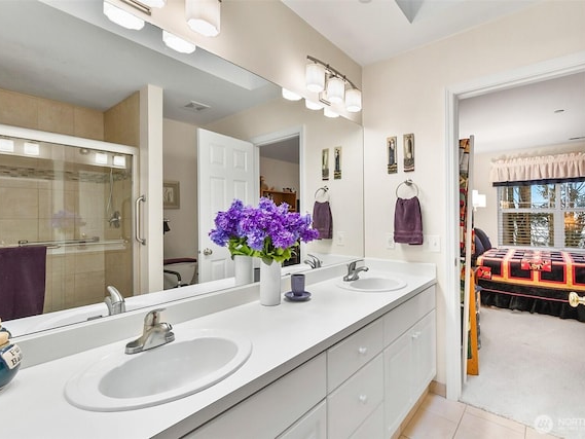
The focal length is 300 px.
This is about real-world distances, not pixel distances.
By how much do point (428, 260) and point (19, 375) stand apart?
86.0 inches

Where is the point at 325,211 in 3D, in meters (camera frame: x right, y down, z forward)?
(0.25, -0.06, 2.30)

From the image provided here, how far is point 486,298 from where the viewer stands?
13.6ft

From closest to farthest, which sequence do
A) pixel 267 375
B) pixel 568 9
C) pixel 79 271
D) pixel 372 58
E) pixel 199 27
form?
pixel 267 375 → pixel 79 271 → pixel 199 27 → pixel 568 9 → pixel 372 58

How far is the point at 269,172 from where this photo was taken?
1.84 m

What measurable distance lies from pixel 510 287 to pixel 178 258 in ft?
14.1

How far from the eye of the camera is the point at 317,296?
1.66 metres

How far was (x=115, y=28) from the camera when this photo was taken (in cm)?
114

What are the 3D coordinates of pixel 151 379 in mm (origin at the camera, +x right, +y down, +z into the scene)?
(-450, 514, 974)

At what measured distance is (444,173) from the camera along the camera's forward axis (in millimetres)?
2062

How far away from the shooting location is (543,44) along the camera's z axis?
172cm

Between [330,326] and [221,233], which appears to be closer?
[330,326]

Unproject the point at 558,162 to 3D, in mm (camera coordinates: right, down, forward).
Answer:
(4616, -978, 5100)

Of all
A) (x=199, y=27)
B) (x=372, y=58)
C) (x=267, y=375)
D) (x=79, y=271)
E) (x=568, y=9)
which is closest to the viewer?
(x=267, y=375)

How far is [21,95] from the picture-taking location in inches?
36.7

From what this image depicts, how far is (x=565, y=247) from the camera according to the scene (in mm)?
5196

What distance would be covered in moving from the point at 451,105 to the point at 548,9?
0.66 metres

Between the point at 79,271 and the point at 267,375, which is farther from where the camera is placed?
the point at 79,271

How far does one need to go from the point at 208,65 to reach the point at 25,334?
4.17 ft

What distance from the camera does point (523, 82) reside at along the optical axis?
1.82 meters

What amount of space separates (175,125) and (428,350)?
6.66ft

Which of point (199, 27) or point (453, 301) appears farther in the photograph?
point (453, 301)

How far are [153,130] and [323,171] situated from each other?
1.29 meters
